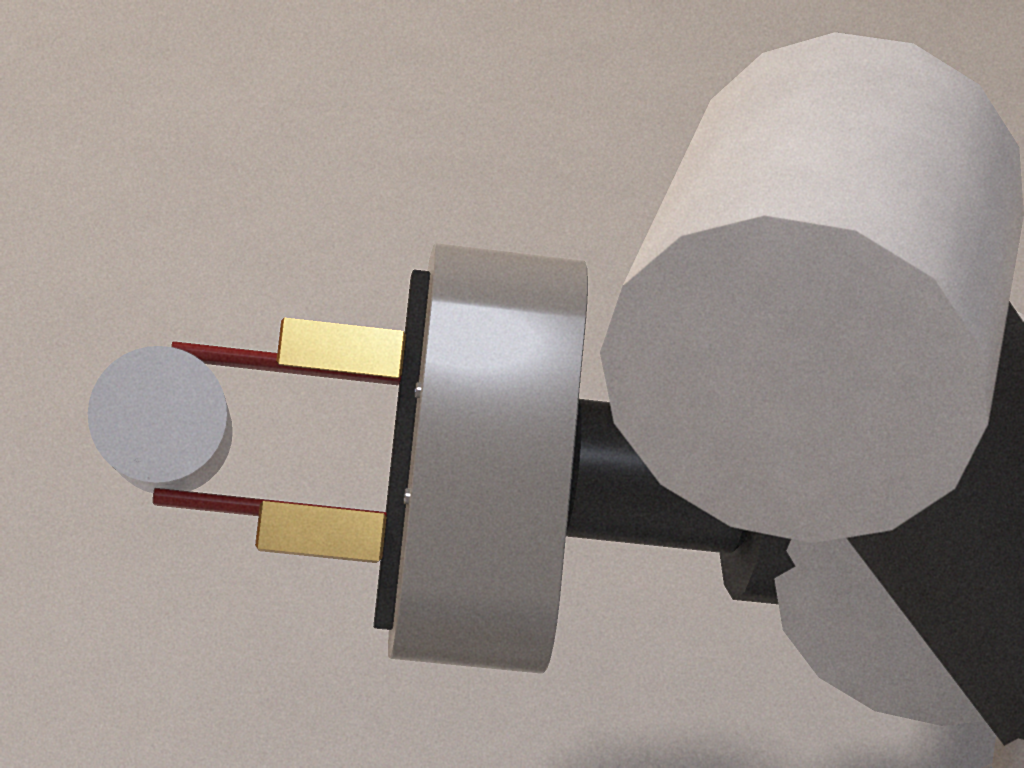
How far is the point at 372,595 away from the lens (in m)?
0.792

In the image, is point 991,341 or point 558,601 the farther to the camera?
point 558,601

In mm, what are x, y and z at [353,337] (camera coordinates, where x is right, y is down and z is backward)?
(-51, -15, -641)

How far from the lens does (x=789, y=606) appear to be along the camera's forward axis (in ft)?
2.095

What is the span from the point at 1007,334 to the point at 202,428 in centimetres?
24.7

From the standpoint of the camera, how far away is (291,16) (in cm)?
123.6

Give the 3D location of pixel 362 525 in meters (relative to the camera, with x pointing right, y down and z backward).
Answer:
(-0.048, 0.045, -0.633)

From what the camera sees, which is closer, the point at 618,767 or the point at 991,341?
the point at 991,341

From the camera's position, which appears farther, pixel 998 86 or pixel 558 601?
pixel 998 86

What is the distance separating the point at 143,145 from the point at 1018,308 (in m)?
0.481

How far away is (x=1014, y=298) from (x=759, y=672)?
308 mm

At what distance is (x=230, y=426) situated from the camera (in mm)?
648

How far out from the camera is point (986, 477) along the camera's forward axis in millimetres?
521

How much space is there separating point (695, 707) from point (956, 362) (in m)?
0.295

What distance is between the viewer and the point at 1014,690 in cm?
55.3

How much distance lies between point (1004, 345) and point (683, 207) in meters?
0.095

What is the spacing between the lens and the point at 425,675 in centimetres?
75.5

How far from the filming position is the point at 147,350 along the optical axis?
616 millimetres

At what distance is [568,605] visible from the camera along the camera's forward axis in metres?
0.788

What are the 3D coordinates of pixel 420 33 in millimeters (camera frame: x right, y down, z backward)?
(-56, -216, -1218)

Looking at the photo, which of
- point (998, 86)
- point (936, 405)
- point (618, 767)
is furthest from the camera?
point (998, 86)

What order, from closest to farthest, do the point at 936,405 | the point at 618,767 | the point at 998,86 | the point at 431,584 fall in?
the point at 936,405, the point at 431,584, the point at 618,767, the point at 998,86

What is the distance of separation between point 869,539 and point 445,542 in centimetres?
13.9
